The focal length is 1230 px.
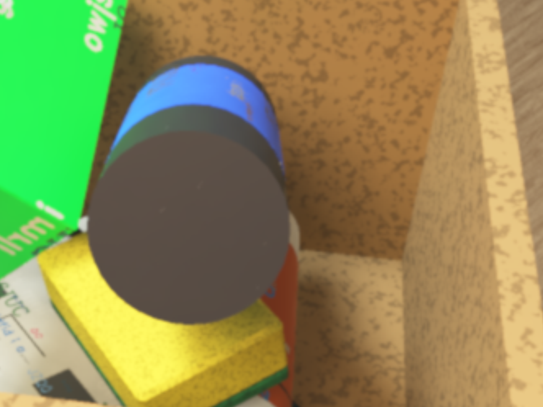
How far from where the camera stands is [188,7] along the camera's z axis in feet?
1.91

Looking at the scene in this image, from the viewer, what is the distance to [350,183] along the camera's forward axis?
0.64 metres

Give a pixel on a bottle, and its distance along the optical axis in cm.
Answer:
(193,195), 36.1 cm

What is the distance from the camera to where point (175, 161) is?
1.175 ft

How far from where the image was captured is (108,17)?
52.7 centimetres

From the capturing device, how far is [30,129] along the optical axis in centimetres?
46.9

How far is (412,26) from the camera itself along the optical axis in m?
0.58
